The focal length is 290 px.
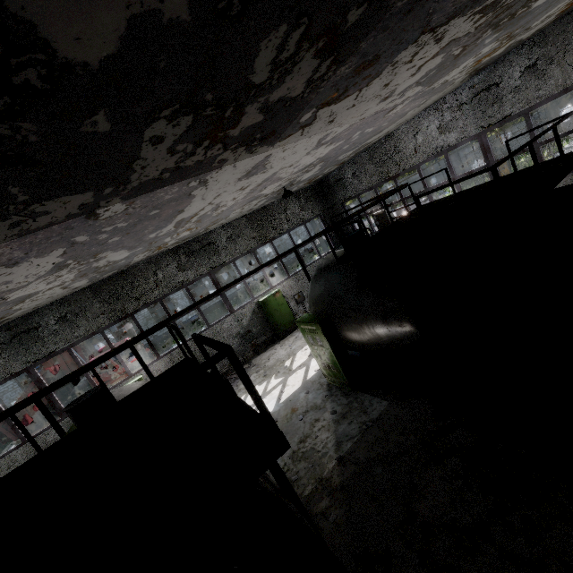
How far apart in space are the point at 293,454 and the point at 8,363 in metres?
11.2

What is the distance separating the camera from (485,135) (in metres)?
10.6

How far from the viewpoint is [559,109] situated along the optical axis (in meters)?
31.3

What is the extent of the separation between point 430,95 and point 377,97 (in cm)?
437

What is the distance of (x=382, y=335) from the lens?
23.5 feet

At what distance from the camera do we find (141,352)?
17.7 meters

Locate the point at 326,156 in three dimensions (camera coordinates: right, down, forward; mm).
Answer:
(1483, -4849, 10664)

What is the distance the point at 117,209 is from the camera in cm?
516

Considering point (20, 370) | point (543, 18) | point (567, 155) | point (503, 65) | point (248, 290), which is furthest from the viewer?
point (248, 290)

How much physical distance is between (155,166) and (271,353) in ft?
38.5

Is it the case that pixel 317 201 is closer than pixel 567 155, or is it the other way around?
pixel 567 155

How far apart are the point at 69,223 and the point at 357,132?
8528 millimetres

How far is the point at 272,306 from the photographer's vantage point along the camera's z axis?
15.6 m

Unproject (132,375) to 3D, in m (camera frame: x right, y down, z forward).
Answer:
(-6.81, 3.93, 12.62)

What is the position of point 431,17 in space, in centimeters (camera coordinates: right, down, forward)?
(203, -378, 402)

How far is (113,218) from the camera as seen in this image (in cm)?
546

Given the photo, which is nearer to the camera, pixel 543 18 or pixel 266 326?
pixel 543 18

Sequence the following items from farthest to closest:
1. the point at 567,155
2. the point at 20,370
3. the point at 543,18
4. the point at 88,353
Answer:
1. the point at 88,353
2. the point at 20,370
3. the point at 543,18
4. the point at 567,155

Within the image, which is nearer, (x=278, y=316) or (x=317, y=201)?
(x=278, y=316)

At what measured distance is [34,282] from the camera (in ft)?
23.4

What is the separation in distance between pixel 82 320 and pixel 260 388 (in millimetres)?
7905

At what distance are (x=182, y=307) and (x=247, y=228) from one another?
2398 cm

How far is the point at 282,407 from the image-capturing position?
31.8ft
